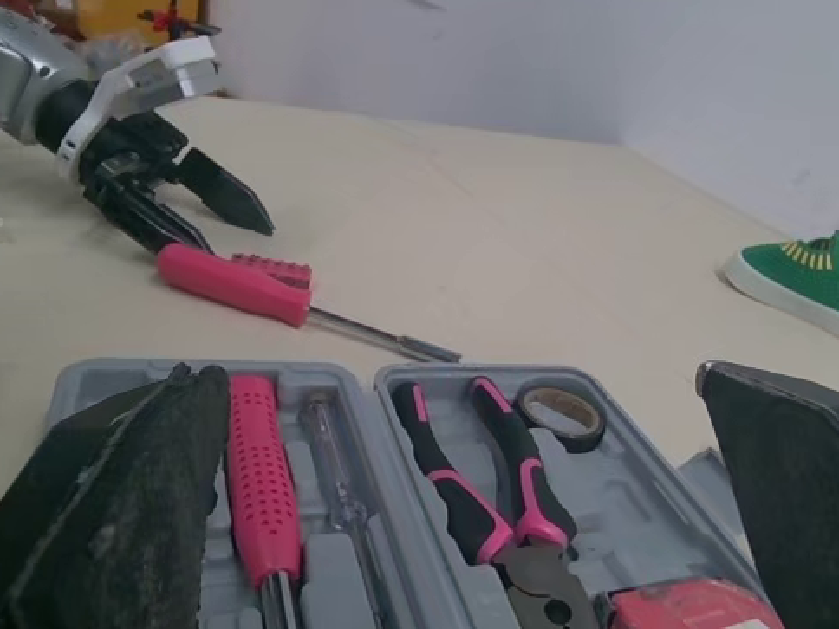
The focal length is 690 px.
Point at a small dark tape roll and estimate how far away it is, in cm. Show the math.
Location: (569, 416)
Endpoints: (523, 390), (599, 439)
Span in pixels = sqrt((599 - 523)^2 + (439 - 390)^2) = 90 px
True span ≈ 4.3 cm
Depth = focal length * true span / span in pixels = 690 * 4.3 / 90 = 33.0 cm
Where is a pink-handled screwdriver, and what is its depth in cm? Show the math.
Location: (260, 486)
Endpoints: (241, 557), (301, 549)
Span in pixels = sqrt((301 - 241)^2 + (557 - 549)^2) = 61 px
True span ≈ 1.9 cm
Depth = focal length * true span / span in pixels = 690 * 1.9 / 61 = 21.5 cm
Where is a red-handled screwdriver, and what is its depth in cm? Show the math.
Location: (196, 271)
Endpoints: (157, 258), (458, 358)
Span in pixels = sqrt((458 - 157)^2 + (358 - 258)^2) = 317 px
True span ≈ 17.0 cm
Depth = focal length * true span / span in pixels = 690 * 17.0 / 317 = 37.0 cm
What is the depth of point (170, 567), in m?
0.074
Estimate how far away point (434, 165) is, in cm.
69.9
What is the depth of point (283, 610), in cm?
19.9
